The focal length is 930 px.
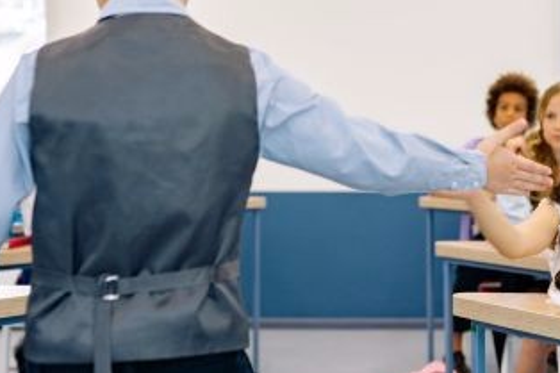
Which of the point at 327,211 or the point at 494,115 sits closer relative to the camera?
the point at 494,115

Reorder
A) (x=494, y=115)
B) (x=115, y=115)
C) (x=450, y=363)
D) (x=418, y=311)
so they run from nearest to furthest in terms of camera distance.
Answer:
(x=115, y=115) → (x=450, y=363) → (x=494, y=115) → (x=418, y=311)

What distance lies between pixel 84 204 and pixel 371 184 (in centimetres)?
36

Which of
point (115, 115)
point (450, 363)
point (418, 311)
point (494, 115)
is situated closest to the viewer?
point (115, 115)

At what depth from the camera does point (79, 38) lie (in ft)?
3.81

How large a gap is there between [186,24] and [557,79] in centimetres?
406

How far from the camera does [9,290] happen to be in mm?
1874

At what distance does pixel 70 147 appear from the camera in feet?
3.63

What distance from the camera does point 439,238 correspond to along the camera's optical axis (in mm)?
4968

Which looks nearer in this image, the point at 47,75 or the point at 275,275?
the point at 47,75

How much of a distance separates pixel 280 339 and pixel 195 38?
3.82 metres

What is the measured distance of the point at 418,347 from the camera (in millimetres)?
4568

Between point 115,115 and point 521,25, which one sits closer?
point 115,115

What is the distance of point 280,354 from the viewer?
4.51 metres

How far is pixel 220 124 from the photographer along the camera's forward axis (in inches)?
44.2

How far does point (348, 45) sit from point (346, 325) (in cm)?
152

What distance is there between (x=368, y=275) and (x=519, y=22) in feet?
5.23

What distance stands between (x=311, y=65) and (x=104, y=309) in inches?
160

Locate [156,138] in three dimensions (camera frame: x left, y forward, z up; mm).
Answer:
(143, 1100, 56)

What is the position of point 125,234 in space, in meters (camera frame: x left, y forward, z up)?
(0.18, 1.10, -0.06)

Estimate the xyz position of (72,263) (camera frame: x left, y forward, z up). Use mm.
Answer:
(243, 1131, -90)

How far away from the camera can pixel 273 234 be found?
5119 millimetres

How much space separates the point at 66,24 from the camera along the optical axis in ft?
17.3
